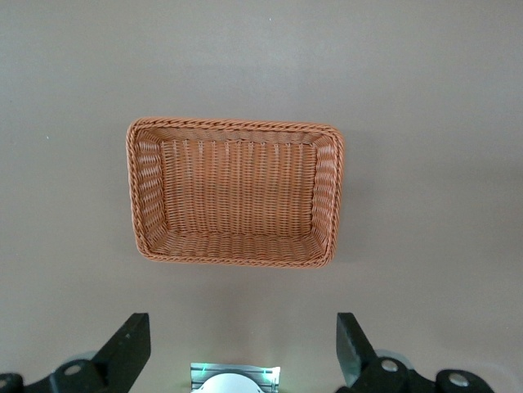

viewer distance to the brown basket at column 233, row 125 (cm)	47.8
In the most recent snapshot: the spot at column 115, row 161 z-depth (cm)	55.7
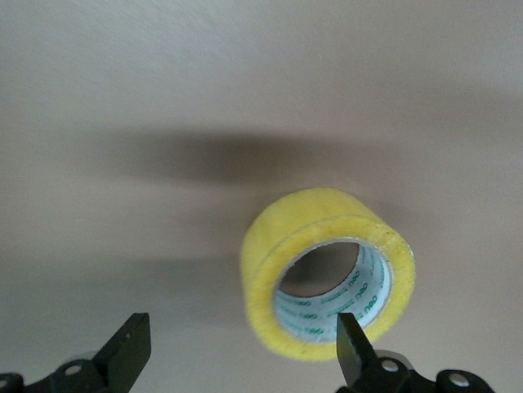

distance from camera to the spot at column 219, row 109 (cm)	17.4
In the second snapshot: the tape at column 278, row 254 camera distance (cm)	15.5
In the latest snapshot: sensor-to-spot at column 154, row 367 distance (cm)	22.8
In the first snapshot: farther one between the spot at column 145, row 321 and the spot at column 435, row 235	spot at column 435, row 235
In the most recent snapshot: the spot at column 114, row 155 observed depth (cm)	17.3
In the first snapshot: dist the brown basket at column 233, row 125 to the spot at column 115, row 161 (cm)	23.4
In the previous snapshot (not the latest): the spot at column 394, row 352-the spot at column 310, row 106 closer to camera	spot at column 310, row 106
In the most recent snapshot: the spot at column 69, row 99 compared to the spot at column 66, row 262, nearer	spot at column 69, row 99
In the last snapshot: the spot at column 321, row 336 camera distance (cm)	18.2
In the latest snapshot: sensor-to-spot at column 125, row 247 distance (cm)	19.3
